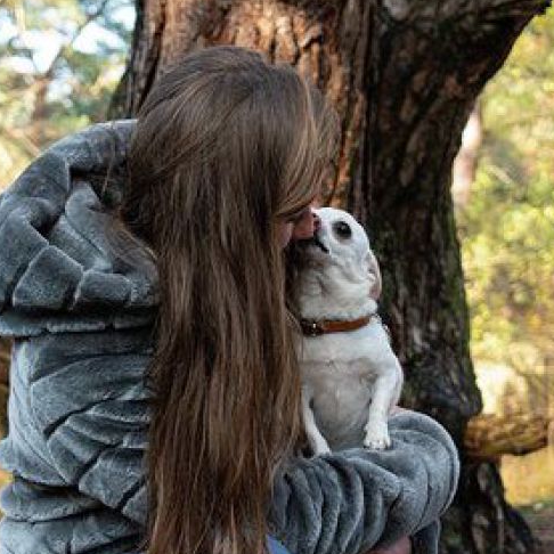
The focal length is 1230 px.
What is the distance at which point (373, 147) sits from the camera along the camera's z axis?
142 inches

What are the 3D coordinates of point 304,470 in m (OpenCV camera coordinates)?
(0.05, 0.34, 2.17)

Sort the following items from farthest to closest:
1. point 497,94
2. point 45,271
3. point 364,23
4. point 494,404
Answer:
point 497,94, point 494,404, point 364,23, point 45,271

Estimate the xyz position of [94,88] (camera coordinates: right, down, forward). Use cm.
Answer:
(-277, -286, 1862)

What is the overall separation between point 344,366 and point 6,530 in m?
0.74

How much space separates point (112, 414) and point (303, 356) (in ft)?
1.82

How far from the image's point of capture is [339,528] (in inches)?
83.5

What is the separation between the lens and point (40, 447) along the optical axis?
6.72 feet

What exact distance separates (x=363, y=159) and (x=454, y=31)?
0.47 meters

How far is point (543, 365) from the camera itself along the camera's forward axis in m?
11.3

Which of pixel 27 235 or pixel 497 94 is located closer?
pixel 27 235

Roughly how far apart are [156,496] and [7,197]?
1.86 feet

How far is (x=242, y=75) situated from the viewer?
6.82ft

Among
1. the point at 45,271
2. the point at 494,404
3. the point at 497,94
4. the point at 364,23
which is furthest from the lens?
the point at 497,94

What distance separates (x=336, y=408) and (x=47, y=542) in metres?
0.69

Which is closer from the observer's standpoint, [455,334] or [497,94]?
[455,334]

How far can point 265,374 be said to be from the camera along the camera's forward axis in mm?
2062

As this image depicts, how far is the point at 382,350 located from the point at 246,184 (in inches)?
24.6

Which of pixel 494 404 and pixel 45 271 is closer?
pixel 45 271

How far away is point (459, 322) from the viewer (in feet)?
13.3

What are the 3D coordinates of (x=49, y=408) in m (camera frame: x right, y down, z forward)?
(-0.37, 0.21, 2.00)

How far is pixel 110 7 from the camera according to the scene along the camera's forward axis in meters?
18.1

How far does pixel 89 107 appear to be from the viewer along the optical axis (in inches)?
722
